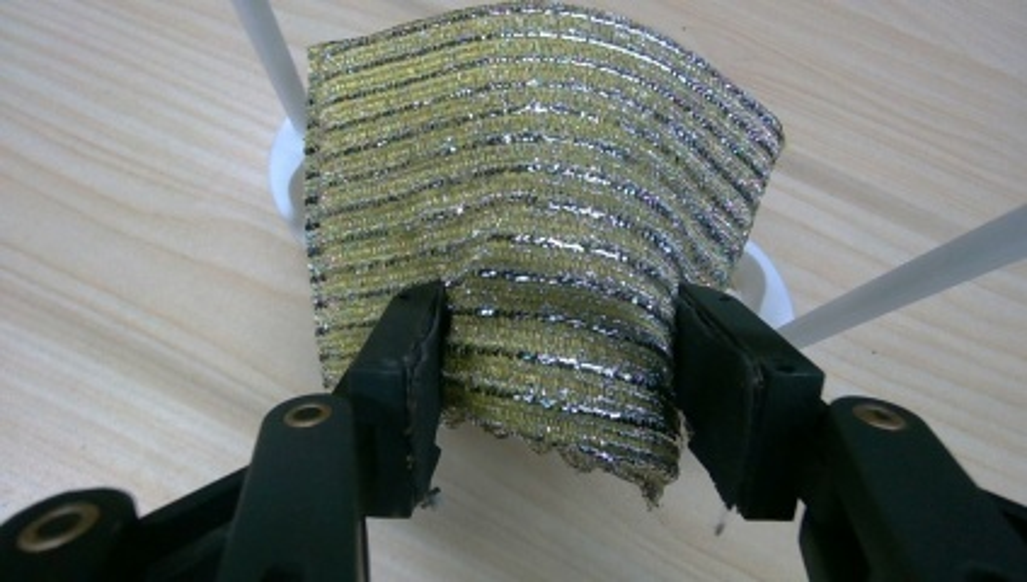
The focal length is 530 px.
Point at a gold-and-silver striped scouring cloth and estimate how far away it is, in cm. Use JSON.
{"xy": [541, 153], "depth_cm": 9.4}
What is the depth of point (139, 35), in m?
0.205
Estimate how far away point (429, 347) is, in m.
0.080
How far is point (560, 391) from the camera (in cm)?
8.5
